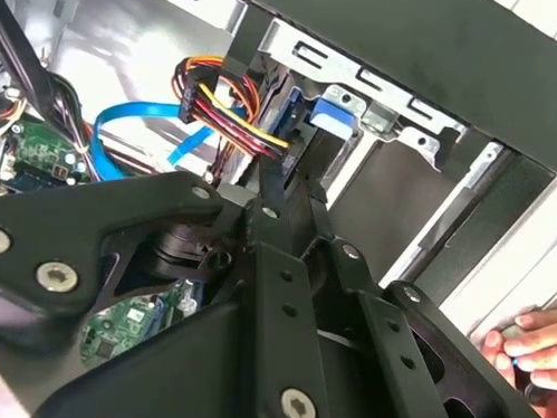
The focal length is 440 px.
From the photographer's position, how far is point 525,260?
1.324 ft

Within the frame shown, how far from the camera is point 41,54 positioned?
0.250m

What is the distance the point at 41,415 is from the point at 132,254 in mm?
46

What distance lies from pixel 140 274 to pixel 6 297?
4.4 centimetres

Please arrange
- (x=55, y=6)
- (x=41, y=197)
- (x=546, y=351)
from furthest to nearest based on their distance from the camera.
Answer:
(x=546, y=351), (x=55, y=6), (x=41, y=197)

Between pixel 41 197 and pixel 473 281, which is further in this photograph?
pixel 473 281

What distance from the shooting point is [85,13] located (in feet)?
0.974

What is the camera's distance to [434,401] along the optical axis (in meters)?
0.080

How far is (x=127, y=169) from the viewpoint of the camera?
29.4cm

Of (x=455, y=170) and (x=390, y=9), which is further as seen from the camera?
(x=455, y=170)

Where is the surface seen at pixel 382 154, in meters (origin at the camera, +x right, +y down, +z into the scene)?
(0.073, -0.038, 0.316)

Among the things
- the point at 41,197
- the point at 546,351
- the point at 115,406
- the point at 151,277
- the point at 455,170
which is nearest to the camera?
the point at 115,406

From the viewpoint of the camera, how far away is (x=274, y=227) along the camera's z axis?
0.378 ft

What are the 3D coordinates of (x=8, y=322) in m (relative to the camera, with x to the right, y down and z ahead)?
(-0.041, 0.017, 0.064)

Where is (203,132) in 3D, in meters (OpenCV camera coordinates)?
(-0.046, -0.047, 0.269)

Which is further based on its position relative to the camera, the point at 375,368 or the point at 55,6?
the point at 55,6

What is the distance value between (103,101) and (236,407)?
30.7 centimetres

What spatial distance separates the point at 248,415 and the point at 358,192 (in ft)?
0.901

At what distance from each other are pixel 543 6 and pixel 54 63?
347mm

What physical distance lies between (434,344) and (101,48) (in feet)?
0.972

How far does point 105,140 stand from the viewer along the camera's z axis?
1.102 feet

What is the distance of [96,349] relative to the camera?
16.27 inches

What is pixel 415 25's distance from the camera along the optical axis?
0.146 metres
